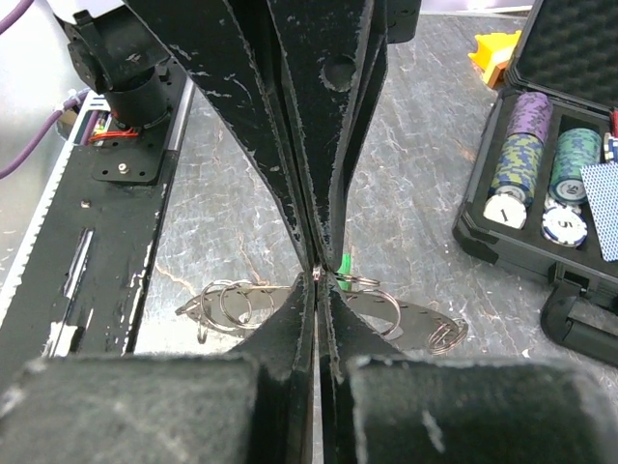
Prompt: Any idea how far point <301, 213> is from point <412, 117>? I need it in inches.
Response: 16.7 in.

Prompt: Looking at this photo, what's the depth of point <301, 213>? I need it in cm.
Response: 12.8 cm.

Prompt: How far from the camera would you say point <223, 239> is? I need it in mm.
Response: 424 mm.

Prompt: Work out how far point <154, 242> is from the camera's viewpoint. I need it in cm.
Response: 42.1 cm.

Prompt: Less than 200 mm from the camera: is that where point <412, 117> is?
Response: No.

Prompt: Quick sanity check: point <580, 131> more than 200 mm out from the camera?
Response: Yes.

